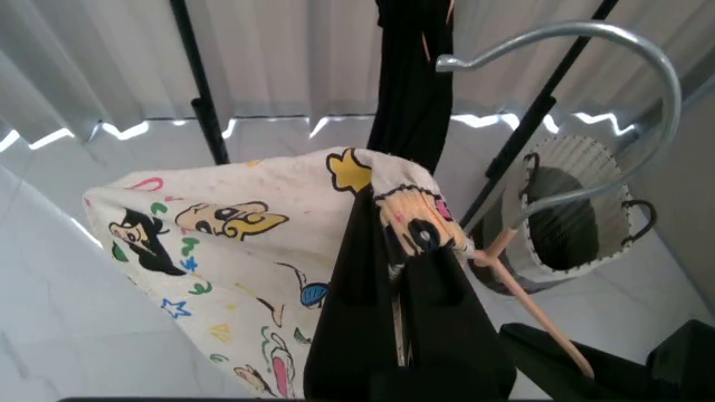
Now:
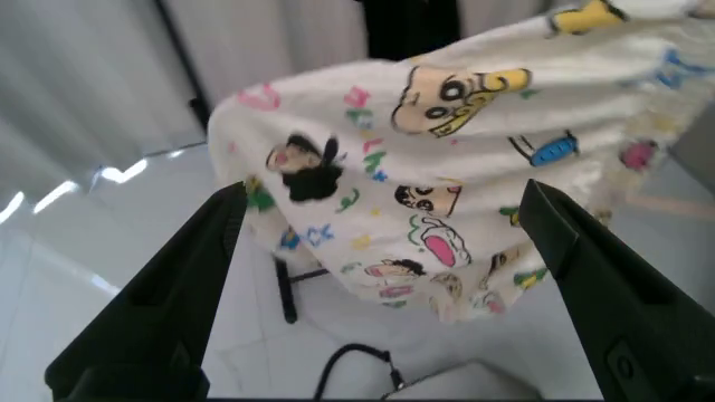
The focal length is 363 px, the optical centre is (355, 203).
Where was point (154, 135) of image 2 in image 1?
[161, 101]
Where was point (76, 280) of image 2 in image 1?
[56, 229]
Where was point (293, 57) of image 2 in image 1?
[311, 59]
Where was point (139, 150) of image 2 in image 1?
[142, 113]
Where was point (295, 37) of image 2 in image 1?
[318, 38]
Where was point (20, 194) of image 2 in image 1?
[15, 132]
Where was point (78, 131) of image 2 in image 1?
[87, 83]
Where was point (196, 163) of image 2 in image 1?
[192, 137]
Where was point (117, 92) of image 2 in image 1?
[133, 53]
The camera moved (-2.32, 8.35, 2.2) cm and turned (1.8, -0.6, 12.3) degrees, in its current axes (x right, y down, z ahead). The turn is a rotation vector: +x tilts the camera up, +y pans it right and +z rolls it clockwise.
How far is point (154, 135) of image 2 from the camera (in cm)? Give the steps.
Match in image 1: (161, 101)
Lens distortion: small
With the camera's turn undone = (161, 101) rotated by (-1.8, 0.6, -12.3) degrees = (151, 156)
Shift in y = 156 − 135 = 21 px
Pixels from centre = 156 − 203 = -47 px
Depth = (focal length × move down − pixels from centre × move ahead) / shift = (363 × 8.35 − (-47) × 2.2) / 21 = (3031.05 − (-103.4)) / 21 = 3134.45 / 21 = 149.3 cm
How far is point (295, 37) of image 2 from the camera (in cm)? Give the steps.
Match in image 1: (318, 38)
Lens distortion: small
With the camera's turn undone = (318, 38) rotated by (-1.8, 0.6, -12.3) degrees = (290, 63)
Shift in y = 63 − 37 = 26 px
Pixels from centre = 63 − 203 = -140 px
Depth = (focal length × move down − pixels from centre × move ahead) / shift = (363 × 8.35 − (-140) × 2.2) / 26 = (3031.05 − (-308)) / 26 = 3339.05 / 26 = 128.4 cm
